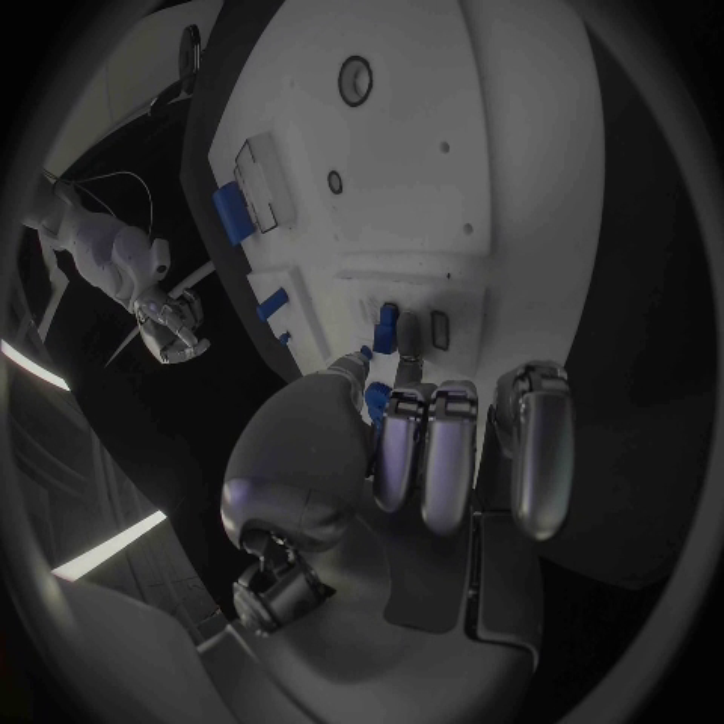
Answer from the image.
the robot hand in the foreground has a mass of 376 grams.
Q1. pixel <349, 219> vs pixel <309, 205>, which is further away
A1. Pixel <309, 205>.

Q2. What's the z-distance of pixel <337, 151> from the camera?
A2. 95mm.

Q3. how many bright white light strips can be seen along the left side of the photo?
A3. there are two bright light strips on the left.

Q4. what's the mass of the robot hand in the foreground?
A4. the robot hand in the foreground has a mass of 376 grams.

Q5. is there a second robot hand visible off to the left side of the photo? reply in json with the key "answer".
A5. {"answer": "yes"}

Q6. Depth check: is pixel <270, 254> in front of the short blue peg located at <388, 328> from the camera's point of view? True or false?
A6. False.

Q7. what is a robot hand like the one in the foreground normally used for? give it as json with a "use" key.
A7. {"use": "grasping and handling objects"}

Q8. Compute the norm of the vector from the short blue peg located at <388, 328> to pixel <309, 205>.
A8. 101mm.

